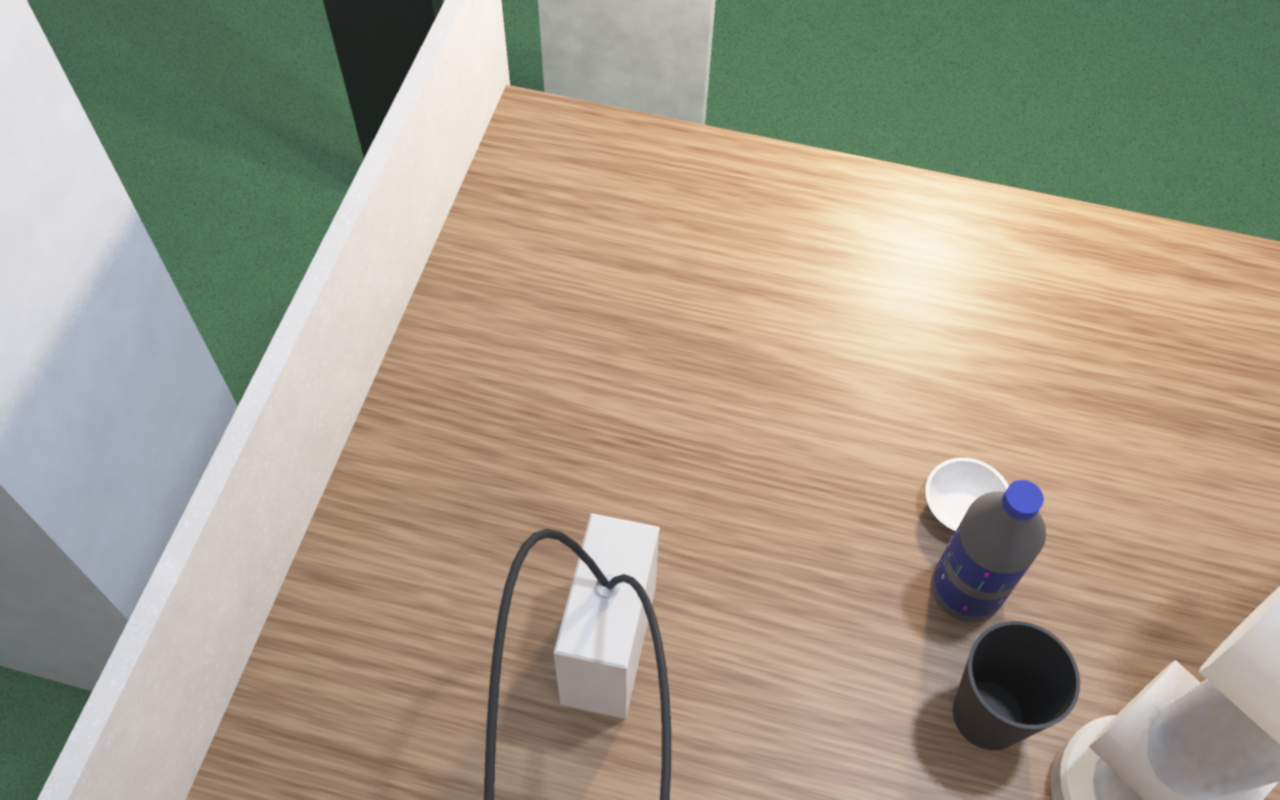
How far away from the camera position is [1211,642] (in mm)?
1108

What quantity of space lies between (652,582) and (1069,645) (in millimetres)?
387

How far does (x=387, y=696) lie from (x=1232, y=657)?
711 millimetres

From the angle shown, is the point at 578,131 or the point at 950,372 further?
the point at 578,131

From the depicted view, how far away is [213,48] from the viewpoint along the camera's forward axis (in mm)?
2639

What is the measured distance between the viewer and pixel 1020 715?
1.066m

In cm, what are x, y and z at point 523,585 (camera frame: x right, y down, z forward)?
(-10.8, 17.2, 112.7)

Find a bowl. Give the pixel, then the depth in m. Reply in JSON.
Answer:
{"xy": [960, 488], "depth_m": 1.182}

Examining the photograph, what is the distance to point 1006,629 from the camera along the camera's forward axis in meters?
1.003

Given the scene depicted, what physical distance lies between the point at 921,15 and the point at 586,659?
7.143 ft

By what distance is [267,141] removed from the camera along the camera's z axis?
2501mm

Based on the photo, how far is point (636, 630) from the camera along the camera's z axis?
0.975 meters

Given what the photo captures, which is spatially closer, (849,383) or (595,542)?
(595,542)

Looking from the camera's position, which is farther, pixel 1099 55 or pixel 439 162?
pixel 1099 55

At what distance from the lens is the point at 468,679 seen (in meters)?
1.080

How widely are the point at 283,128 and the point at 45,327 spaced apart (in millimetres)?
1438

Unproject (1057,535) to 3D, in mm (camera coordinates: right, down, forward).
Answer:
(399, 130, 1162)

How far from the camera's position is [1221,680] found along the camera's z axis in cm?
61.4
